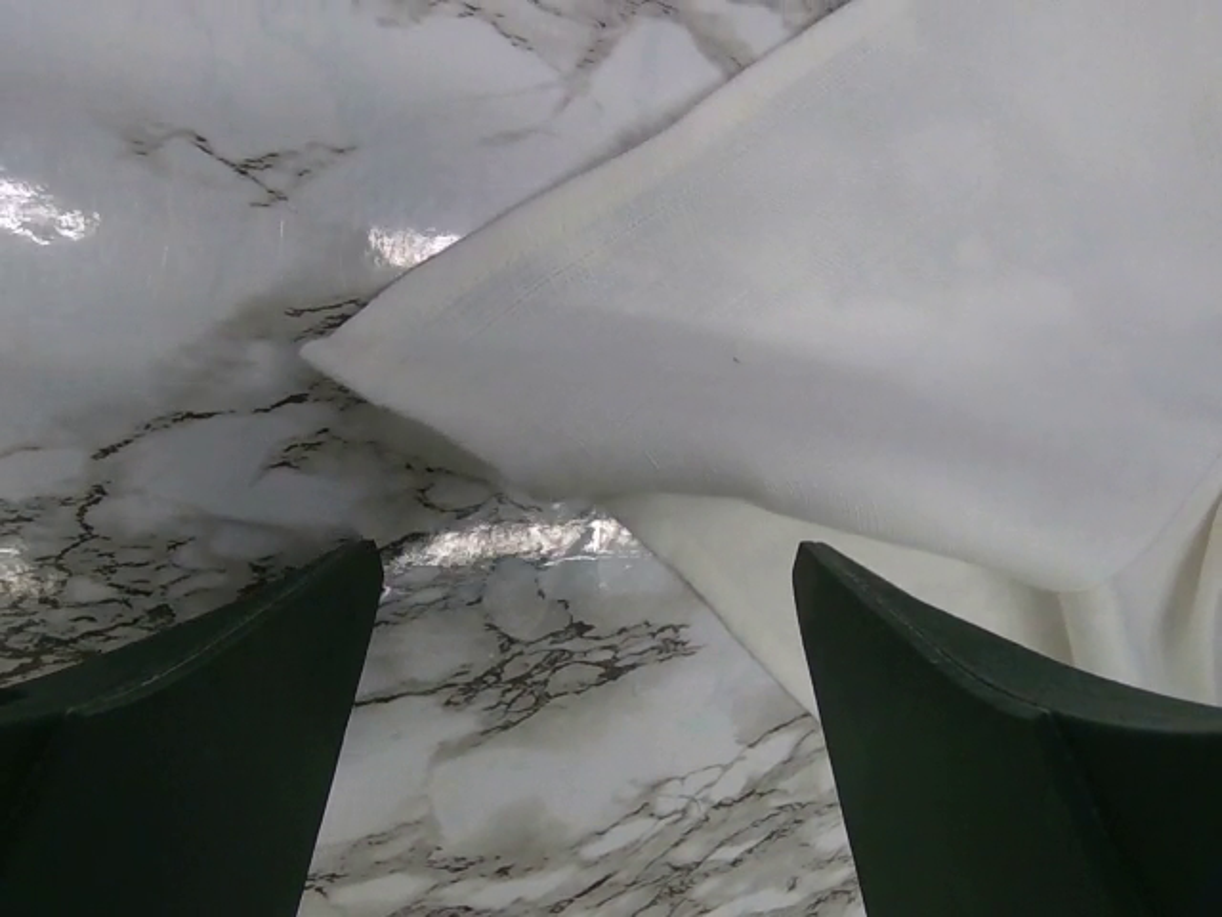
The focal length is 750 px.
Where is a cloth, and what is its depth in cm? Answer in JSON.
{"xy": [888, 306], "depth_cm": 20.4}
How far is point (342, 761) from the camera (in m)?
0.167
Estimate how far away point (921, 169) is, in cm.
19.5
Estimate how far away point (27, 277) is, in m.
0.117
